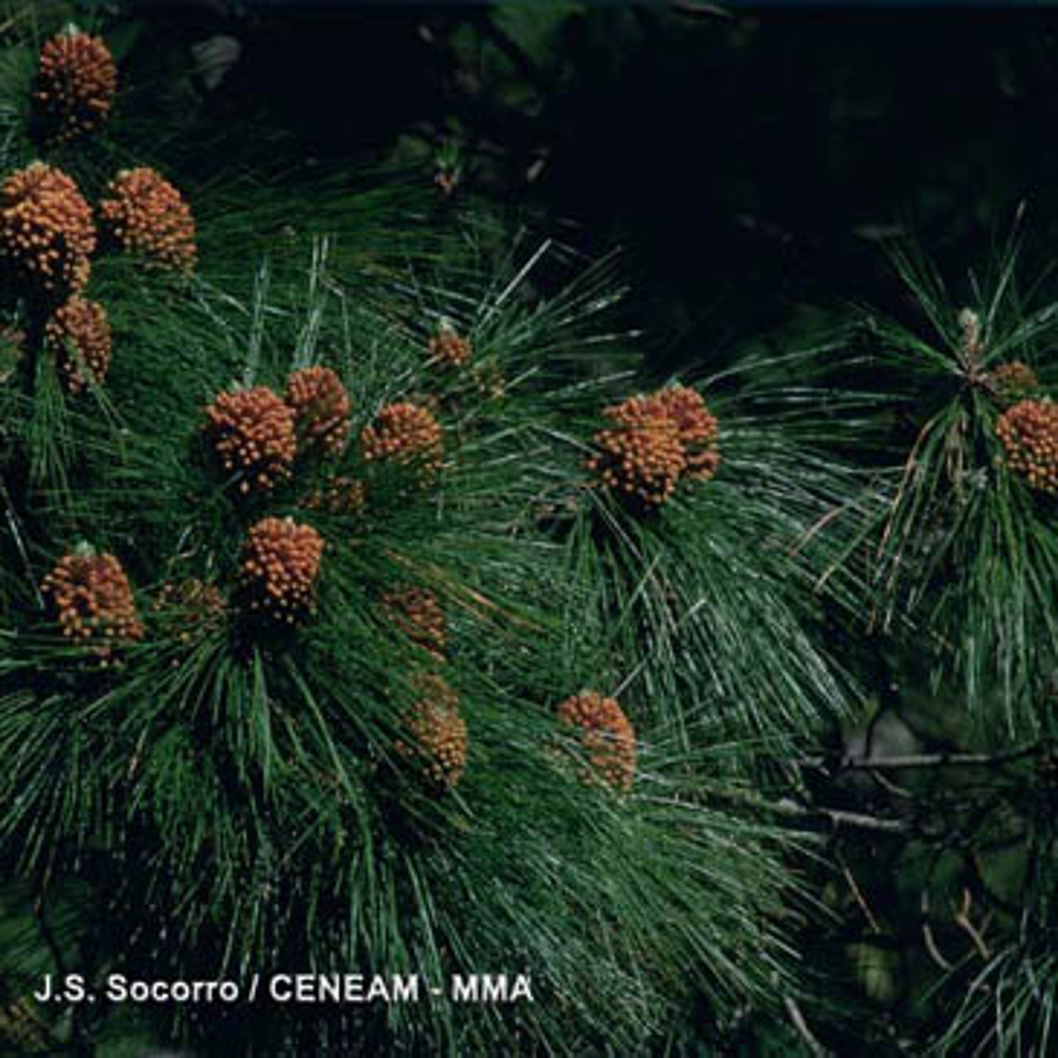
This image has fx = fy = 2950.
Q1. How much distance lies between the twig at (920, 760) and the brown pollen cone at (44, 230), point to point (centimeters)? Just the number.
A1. 64.1

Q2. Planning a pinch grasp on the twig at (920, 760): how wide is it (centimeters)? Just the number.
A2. 0.7

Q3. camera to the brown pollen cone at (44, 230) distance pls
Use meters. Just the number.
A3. 1.358

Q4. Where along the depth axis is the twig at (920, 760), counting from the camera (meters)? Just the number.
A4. 1.692

